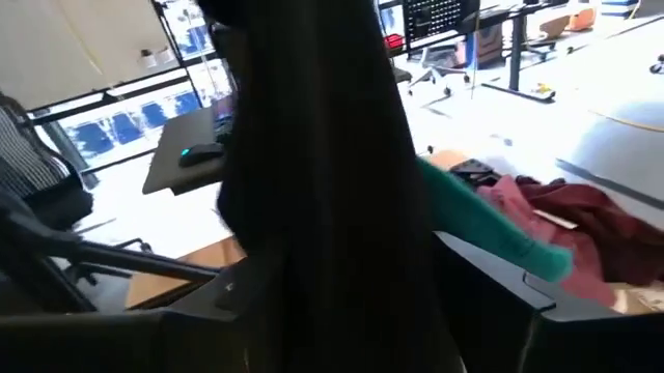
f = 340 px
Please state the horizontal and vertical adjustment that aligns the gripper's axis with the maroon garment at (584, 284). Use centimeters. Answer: 26.7 cm to the right / 18.1 cm down
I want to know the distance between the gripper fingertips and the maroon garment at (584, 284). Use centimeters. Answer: ~39.0 cm
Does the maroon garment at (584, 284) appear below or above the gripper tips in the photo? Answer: below
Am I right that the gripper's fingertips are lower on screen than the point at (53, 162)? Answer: yes
